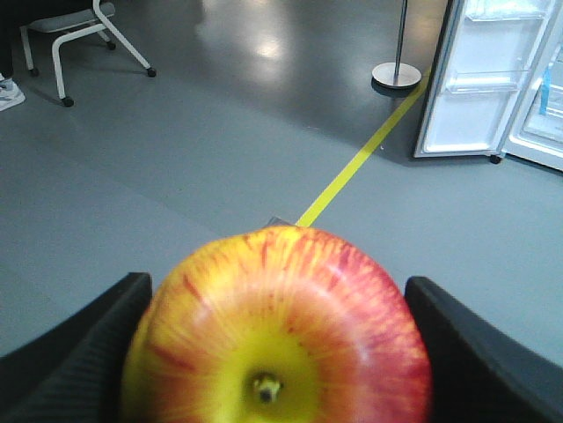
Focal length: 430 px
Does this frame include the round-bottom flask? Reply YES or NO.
NO
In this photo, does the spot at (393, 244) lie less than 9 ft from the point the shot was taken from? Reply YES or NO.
YES
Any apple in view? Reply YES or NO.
YES
